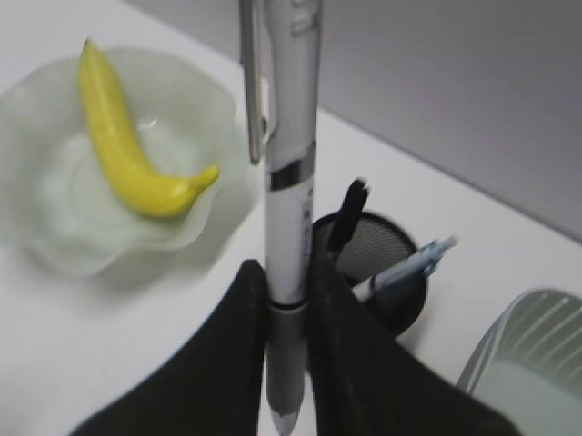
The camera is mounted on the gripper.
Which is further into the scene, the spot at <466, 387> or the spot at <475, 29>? The spot at <475, 29>.
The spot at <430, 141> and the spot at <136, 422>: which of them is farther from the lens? The spot at <430, 141>.
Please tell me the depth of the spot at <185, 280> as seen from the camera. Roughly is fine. Approx. 354mm.
